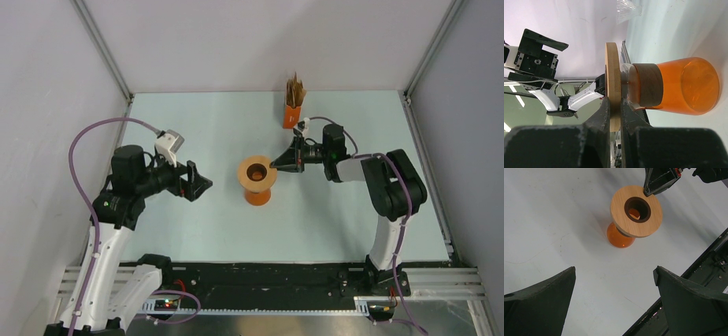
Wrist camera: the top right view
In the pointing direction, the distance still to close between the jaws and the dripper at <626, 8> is 420 millimeters.
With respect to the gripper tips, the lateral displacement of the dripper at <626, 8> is 33 millimeters to the right.
